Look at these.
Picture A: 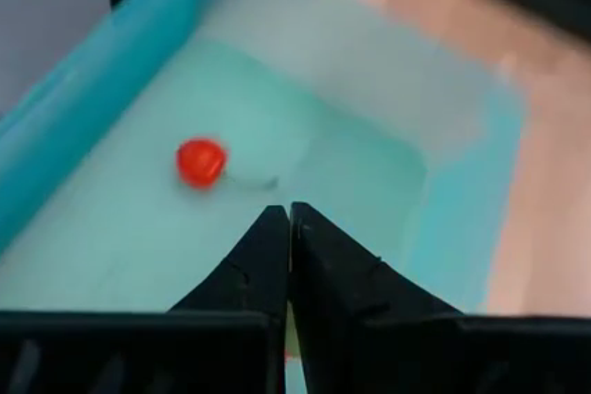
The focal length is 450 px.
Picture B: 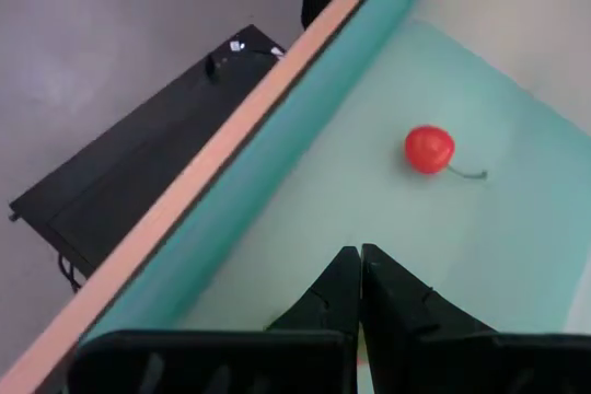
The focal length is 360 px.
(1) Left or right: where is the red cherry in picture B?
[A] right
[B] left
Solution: [A] right
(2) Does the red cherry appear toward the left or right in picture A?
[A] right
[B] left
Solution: [B] left
